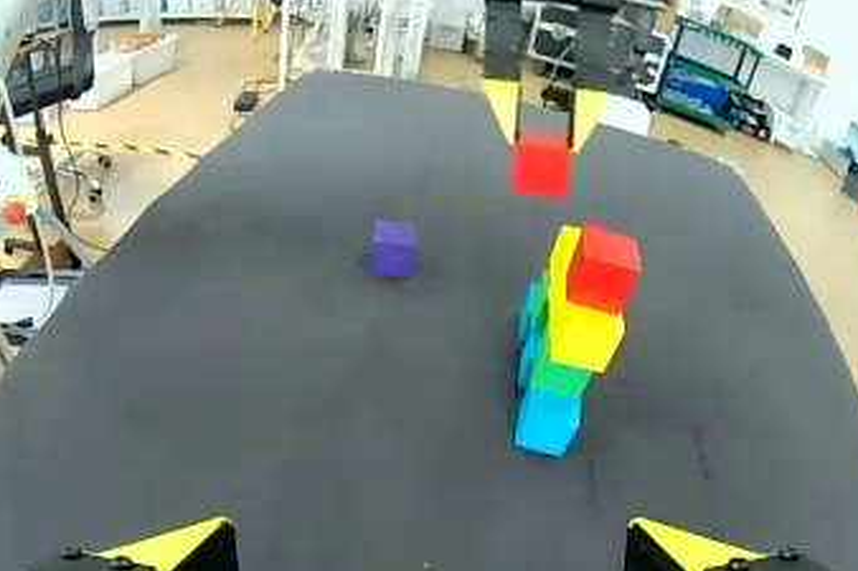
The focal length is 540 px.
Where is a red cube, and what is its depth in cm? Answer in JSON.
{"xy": [605, 267], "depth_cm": 25.0}
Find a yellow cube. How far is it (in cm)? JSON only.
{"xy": [582, 333], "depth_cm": 26.4}
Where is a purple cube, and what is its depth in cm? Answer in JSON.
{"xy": [392, 237], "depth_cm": 38.4}
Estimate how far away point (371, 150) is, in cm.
54.5
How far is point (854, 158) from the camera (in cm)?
349.4
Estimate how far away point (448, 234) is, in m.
0.45
